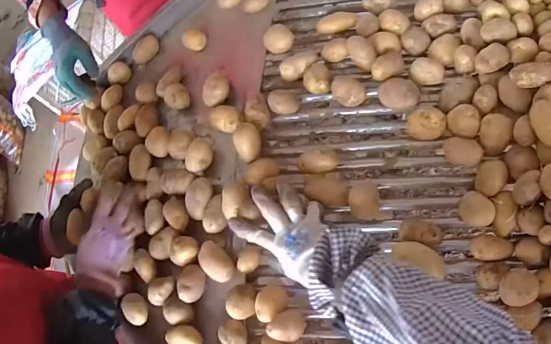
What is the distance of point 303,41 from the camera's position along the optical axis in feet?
2.29

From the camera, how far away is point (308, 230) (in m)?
0.51

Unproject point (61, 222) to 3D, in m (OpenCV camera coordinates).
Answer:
(-0.358, 0.074, 0.579)

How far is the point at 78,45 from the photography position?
0.68 m

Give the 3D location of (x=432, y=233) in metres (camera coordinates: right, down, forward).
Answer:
(0.205, 0.083, 0.491)

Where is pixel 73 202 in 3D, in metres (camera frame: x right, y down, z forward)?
(-0.337, 0.044, 0.589)

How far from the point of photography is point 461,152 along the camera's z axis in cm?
50.7

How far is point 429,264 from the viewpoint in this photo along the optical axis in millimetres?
459

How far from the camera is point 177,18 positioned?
83.0 centimetres

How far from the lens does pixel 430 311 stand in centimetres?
28.3

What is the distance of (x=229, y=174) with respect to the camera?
0.67 metres

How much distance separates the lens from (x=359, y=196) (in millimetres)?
527
